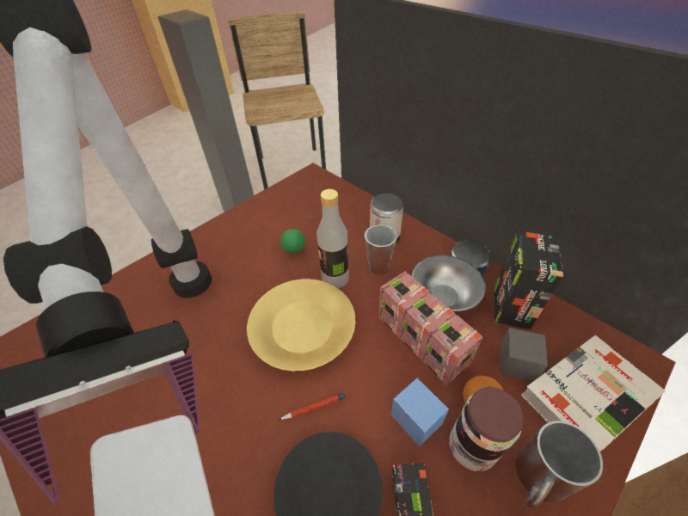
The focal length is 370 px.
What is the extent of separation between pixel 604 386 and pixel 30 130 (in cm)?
84.3

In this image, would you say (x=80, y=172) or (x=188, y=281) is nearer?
(x=80, y=172)

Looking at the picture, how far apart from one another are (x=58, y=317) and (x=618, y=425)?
738 millimetres

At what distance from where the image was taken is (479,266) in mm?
801

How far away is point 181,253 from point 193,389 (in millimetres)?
442

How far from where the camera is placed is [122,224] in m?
2.18

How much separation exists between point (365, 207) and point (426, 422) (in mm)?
589

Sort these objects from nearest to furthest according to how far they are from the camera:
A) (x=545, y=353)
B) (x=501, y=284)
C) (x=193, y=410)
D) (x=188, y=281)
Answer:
(x=193, y=410) → (x=545, y=353) → (x=501, y=284) → (x=188, y=281)

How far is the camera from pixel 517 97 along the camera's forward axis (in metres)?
0.75

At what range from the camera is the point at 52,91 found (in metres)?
0.38

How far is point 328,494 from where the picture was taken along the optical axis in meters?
0.55

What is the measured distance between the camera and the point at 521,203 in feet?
2.85

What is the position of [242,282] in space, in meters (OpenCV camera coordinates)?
(-0.225, 0.055, 0.833)

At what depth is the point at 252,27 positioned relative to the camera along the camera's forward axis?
2064mm

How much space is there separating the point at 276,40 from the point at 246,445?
219.3cm

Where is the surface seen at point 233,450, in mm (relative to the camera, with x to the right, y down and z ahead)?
(-176, 305, 594)

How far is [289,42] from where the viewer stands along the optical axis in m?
2.16

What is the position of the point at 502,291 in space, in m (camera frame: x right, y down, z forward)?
(0.304, 0.065, 0.717)

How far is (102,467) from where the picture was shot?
27.8 cm

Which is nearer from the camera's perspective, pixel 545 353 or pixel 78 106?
pixel 78 106

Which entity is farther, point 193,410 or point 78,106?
point 78,106

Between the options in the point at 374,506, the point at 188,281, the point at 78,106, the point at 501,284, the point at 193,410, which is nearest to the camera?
the point at 193,410

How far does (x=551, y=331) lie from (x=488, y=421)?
336mm
